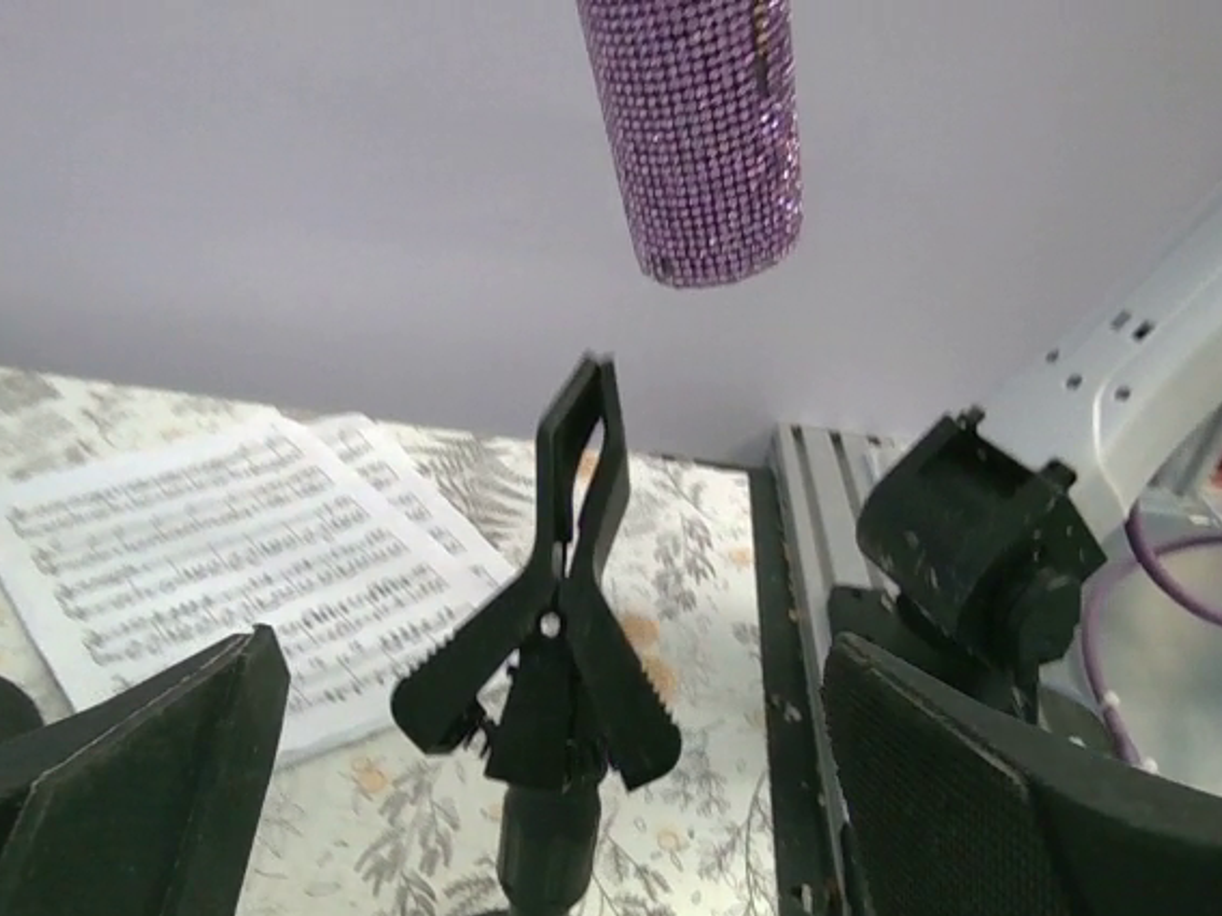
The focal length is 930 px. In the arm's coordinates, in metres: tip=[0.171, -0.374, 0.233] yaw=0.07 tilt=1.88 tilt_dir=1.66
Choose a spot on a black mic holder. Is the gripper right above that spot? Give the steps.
Black mic holder: at (591, 705)
Where the gripper would land: (538, 737)
Gap right in the picture ≈ 0.009 m
Gap up in the picture ≈ 0.003 m
Picture right, in the arm's axes = (cos(yaw), sin(yaw)) = (cos(0.07), sin(0.07)) = (0.998, 0.070)
Picture up, in the arm's axes = (-sin(yaw), cos(yaw)) = (-0.070, 0.998)
Move = gap right × picture right + gap up × picture up = 0.009 × (0.998, 0.070) + 0.003 × (-0.070, 0.998) = (0.009, 0.004) m
New position = tip + move = (0.171, -0.374) + (0.009, 0.004) = (0.180, -0.370) m
Length of the move = √(0.009² + 0.004²) = 0.010 m
Lined up (within 0.02 m)? 0.010 < 0.02, so yes
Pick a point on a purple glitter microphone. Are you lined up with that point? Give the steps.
Purple glitter microphone: at (692, 54)
Where the gripper would land: (538, 737)
Gap right in the picture ≈ 0.020 m
Gap up in the picture ≈ 0.064 m
Picture right, in the arm's axes = (cos(yaw), sin(yaw)) = (cos(0.07), sin(0.07)) = (0.998, 0.070)
Picture up, in the arm's axes = (-sin(yaw), cos(yaw)) = (-0.070, 0.998)
Move = gap right × picture right + gap up × picture up = 0.020 × (0.998, 0.070) + 0.064 × (-0.070, 0.998) = (0.015, 0.065) m
New position = tip + move = (0.171, -0.374) + (0.015, 0.065) = (0.186, -0.309) m
Length of the move = √(0.015² + 0.065²) = 0.067 m
Lined up (within 0.02 m)? 0.067 ≥ 0.02, so no
